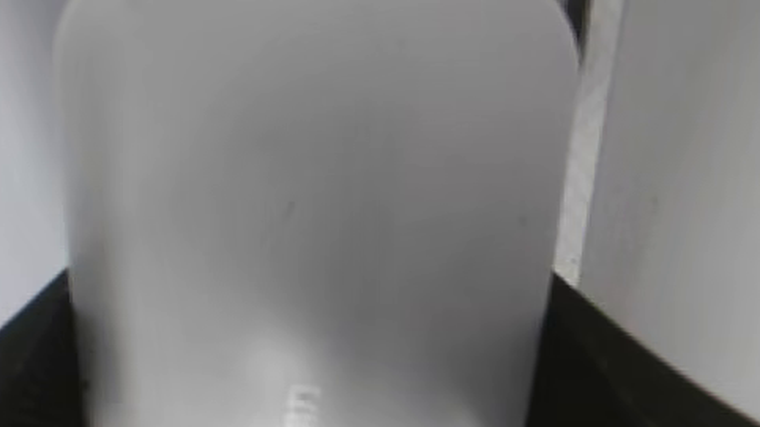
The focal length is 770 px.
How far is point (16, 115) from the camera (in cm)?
13.1
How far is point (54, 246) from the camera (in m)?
0.142
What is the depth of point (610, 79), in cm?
12.6
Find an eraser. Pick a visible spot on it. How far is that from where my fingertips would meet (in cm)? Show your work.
Where the fingertips would meet: pixel (300, 310), depth ≈ 12.1 cm
Eraser: pixel (320, 194), depth ≈ 9.2 cm
Forward = object depth - fingertip depth = 9.2 - 12.1 = -2.9 cm
Right of the fingertips ≈ 0.3 cm
Down from the fingertips ≈ -2.0 cm
Total distance = √(forward² + right² + down²) = √((-2.9)² + 0.3² + (-2.0)²) = 3.5 cm
